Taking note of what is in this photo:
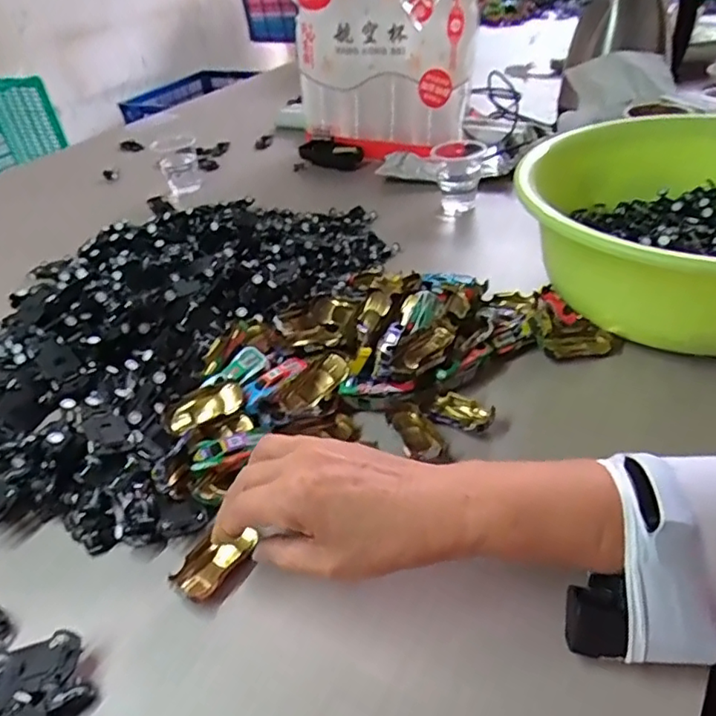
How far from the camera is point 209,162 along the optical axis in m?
1.018

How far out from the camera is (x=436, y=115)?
89.5cm

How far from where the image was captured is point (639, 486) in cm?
30.0

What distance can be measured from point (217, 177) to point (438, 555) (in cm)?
86.0

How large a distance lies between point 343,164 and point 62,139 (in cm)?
208.0

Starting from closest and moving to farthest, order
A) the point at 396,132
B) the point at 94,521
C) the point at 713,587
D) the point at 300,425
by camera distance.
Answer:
the point at 713,587, the point at 94,521, the point at 300,425, the point at 396,132

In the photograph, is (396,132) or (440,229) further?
(396,132)

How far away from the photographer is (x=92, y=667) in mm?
342

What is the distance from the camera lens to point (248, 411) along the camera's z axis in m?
0.477

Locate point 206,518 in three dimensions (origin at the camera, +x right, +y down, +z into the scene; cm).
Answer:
(-10.4, 11.0, 40.2)

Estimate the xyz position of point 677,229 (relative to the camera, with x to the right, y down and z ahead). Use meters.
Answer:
(0.303, -0.122, 0.560)

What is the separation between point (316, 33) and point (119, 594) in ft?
2.702

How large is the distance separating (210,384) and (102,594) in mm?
178

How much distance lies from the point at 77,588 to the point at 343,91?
78.8 cm

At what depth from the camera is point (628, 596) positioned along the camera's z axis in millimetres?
298

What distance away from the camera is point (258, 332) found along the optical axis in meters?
0.568

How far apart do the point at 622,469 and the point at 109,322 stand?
1.451ft

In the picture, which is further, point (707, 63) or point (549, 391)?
point (707, 63)

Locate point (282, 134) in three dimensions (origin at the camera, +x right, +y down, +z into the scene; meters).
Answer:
(-0.139, -0.414, 1.088)

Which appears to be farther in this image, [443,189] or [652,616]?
[443,189]

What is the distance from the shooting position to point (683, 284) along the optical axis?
42.1 centimetres

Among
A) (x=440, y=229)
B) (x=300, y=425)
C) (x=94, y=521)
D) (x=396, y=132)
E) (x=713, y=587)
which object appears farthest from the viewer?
(x=396, y=132)

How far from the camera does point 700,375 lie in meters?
0.501
